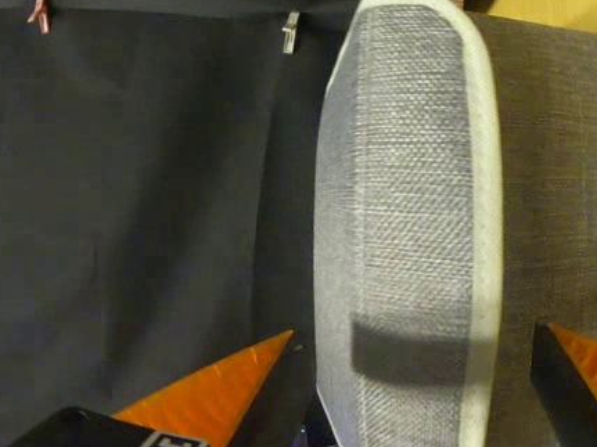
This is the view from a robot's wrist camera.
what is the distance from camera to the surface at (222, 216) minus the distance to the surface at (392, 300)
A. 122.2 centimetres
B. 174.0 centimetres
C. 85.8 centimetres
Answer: C. 85.8 centimetres
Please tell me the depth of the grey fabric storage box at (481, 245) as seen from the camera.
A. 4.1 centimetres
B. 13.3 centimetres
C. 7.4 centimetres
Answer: B. 13.3 centimetres
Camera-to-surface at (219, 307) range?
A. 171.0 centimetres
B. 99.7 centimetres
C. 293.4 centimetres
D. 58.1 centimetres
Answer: B. 99.7 centimetres
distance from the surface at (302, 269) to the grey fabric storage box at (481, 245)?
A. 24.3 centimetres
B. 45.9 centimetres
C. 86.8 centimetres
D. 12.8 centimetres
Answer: C. 86.8 centimetres
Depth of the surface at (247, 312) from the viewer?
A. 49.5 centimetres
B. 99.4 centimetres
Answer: B. 99.4 centimetres
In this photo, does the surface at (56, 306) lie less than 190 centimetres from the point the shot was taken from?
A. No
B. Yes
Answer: B. Yes
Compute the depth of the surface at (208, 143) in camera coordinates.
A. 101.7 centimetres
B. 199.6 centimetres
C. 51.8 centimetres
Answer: A. 101.7 centimetres
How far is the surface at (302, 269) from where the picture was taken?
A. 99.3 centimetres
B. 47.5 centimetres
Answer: A. 99.3 centimetres
